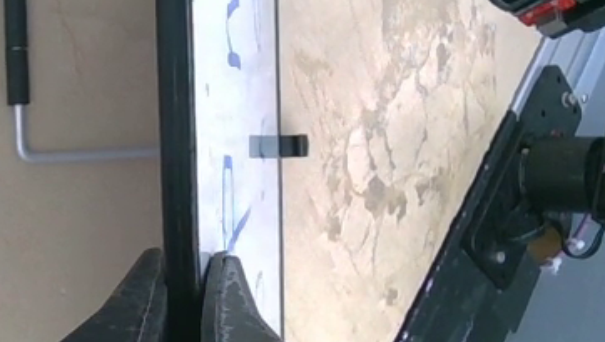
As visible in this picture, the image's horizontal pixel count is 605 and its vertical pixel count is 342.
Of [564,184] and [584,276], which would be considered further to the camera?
[584,276]

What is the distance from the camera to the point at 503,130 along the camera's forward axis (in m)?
0.61

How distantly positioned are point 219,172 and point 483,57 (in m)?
0.49

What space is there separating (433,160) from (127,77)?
0.27 m

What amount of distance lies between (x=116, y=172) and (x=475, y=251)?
32.2 centimetres

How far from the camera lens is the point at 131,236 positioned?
0.37 metres

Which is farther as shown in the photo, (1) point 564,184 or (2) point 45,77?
(1) point 564,184

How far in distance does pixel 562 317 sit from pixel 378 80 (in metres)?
0.32

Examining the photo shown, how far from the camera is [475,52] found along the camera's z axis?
0.58 metres

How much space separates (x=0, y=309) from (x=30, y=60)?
0.12 m

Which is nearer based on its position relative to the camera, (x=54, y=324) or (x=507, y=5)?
(x=507, y=5)

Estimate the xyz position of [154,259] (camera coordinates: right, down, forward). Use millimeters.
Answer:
(-27, 16, 131)

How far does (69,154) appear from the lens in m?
0.34

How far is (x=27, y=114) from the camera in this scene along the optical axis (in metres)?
0.32

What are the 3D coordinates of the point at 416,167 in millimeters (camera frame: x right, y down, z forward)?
(82, -3, 536)

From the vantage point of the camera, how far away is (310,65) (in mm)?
456

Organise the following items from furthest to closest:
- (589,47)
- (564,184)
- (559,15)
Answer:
(589,47), (564,184), (559,15)

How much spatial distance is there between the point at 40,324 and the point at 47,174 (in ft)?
0.24

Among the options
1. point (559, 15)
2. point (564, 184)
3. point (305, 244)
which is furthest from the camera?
point (564, 184)

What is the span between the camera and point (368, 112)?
497mm

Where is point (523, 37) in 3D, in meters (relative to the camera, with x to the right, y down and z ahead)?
(0.189, -0.116, 0.636)

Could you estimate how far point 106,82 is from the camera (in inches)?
13.92

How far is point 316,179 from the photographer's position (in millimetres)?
464
